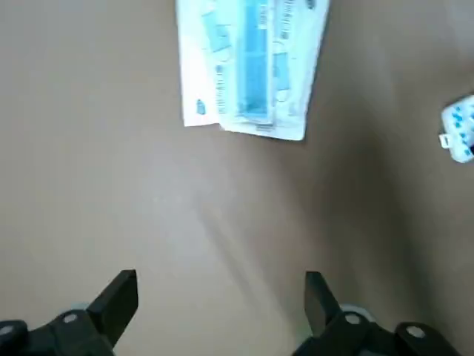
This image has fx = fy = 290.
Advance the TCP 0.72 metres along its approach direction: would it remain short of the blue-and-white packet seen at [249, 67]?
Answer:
no
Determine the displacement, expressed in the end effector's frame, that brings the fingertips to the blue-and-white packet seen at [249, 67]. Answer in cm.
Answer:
2.1 centimetres right; 19.3 centimetres up; 32.7 centimetres forward
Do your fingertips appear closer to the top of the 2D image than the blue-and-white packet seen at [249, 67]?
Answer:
no
